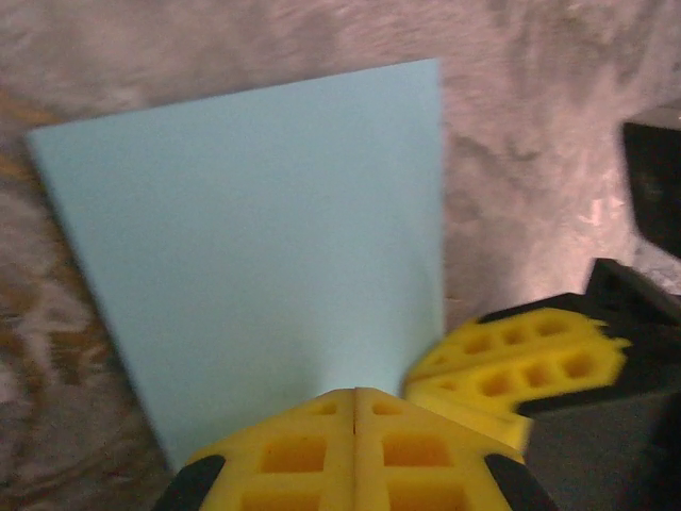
Seen from the camera, point <369, 275> lies at a depth of 0.113 m.
From where the picture was taken, point <200, 494> is about 0.055 m away.
The camera depth at point <20, 485> is 0.060 m.
A string stretched from point <20, 485> to point <436, 363> would measure 0.110 m.
Of point <550, 137> and point <580, 488>, the camera is closer to point <580, 488>.
Of the two, point <436, 363> and point <76, 375>, the farther is point <436, 363>.
